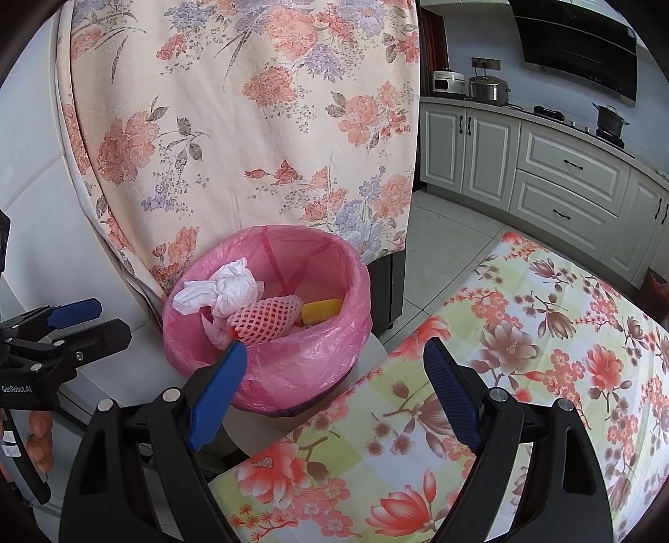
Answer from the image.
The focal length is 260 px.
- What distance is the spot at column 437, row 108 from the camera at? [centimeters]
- 140.0 centimeters from the camera.
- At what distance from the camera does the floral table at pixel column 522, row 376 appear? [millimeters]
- It's roughly 213 millimeters from the lens.
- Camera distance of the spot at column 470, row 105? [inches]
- 47.6 inches.
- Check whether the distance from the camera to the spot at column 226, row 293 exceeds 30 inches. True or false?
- False
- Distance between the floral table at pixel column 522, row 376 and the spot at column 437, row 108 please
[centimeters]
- About 180.4 centimeters.
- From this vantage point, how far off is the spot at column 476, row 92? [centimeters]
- I'd estimate 120.5 centimeters.
